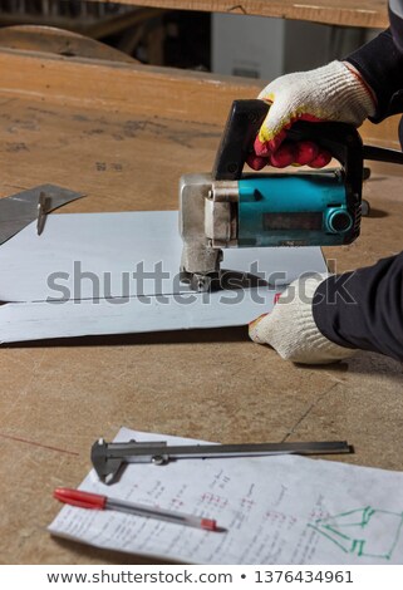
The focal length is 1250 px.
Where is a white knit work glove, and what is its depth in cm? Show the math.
Location: (313, 107)
Edges: (247, 161), (359, 74)
Apparent size = sqrt((359 - 247)^2 + (161 - 74)^2) = 142 px
True size ≈ 15.0 cm
Depth = focal length * true size / apparent size = 1250 * 15.0 / 142 = 132.0 cm
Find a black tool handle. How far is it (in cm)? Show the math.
Location: (299, 131)
Edges: (221, 138), (362, 144)
Apparent size = sqrt((362 - 221)^2 + (144 - 138)^2) = 141 px
True size ≈ 14.6 cm
Depth = focal length * true size / apparent size = 1250 * 14.6 / 141 = 129.4 cm
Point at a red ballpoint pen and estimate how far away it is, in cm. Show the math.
Location: (131, 509)
Edges: (53, 492), (221, 529)
Apparent size = sqrt((221 - 53)^2 + (529 - 492)^2) = 172 px
True size ≈ 14.8 cm
Depth = focal length * true size / apparent size = 1250 * 14.8 / 172 = 107.6 cm
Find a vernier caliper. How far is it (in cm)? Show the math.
Location: (166, 453)
Edges: (91, 456), (349, 446)
Apparent size = sqrt((349 - 91)^2 + (456 - 446)^2) = 258 px
True size ≈ 23.4 cm
Depth = focal length * true size / apparent size = 1250 * 23.4 / 258 = 113.4 cm
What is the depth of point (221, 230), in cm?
129.6
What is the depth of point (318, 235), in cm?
131.5
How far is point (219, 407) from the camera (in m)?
1.20
